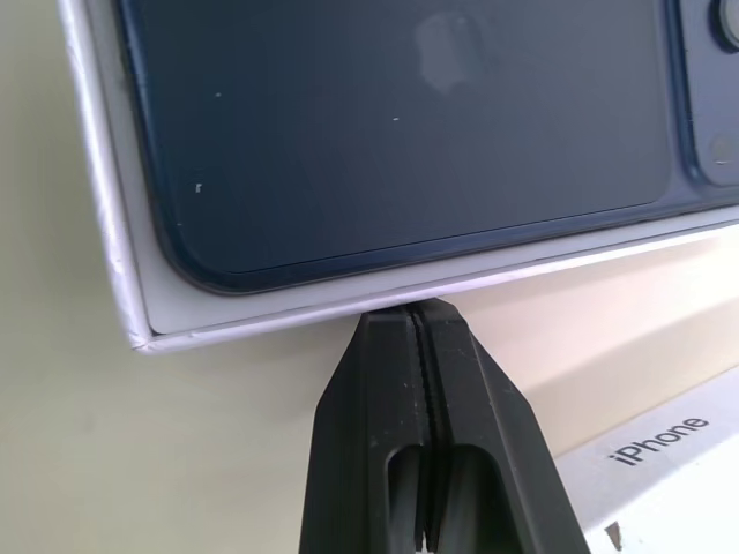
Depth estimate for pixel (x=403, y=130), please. 87 mm
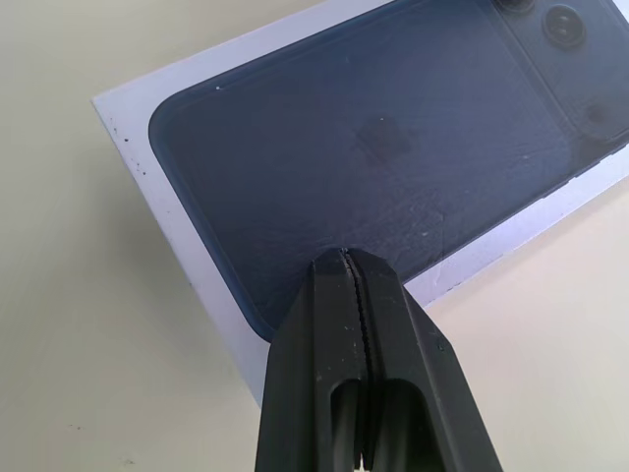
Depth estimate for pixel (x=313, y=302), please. 70 mm
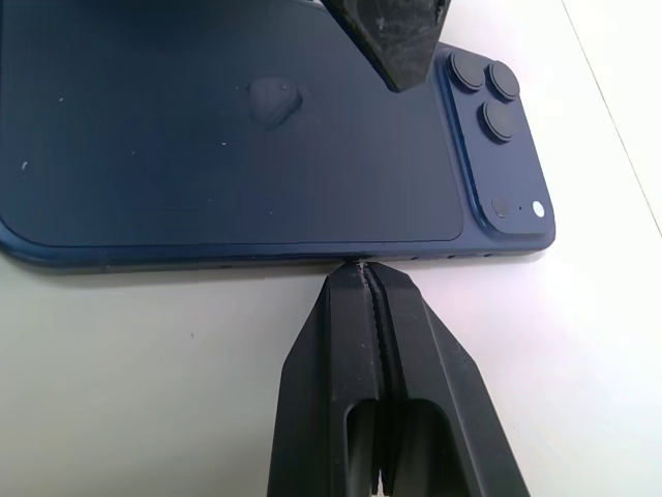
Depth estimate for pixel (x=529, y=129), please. 155 mm
